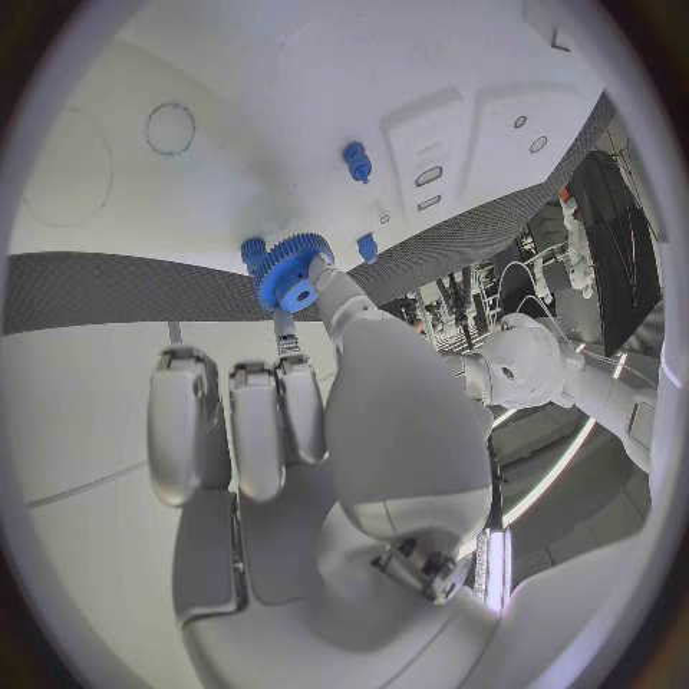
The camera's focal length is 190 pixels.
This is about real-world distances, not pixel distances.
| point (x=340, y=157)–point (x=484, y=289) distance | 427 centimeters |
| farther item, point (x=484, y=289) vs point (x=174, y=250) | point (x=484, y=289) |
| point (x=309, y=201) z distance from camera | 13 centimeters |
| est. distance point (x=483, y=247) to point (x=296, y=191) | 47 centimeters |
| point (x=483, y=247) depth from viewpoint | 37 centimeters |
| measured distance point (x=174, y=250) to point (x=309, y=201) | 11 centimeters |
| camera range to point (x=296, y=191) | 12 centimeters |
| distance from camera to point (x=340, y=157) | 10 centimeters |
